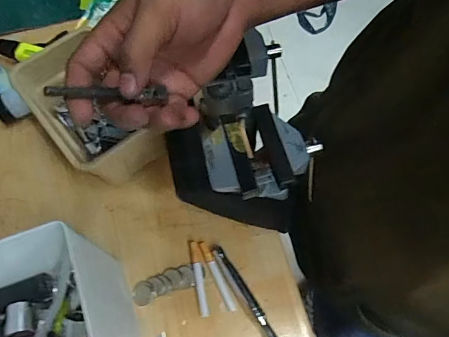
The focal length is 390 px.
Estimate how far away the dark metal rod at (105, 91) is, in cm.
26.3
